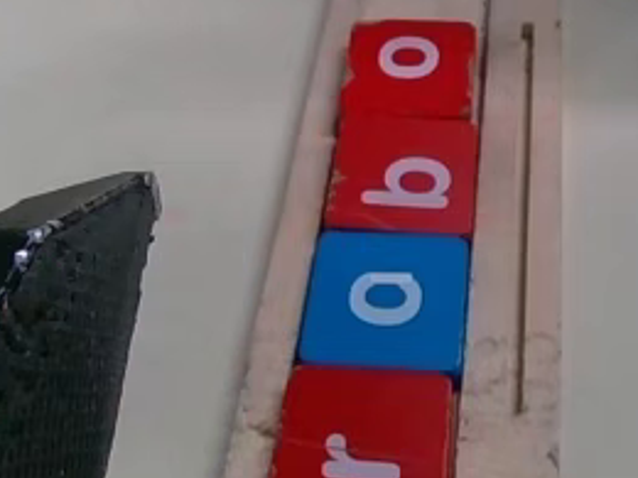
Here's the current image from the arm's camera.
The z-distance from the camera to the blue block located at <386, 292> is 19.1 cm.
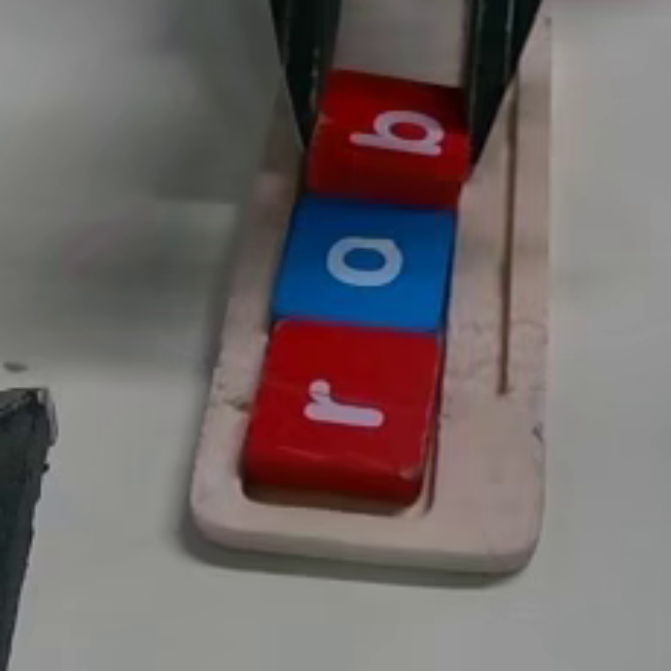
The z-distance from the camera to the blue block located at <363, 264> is 21.5 cm.
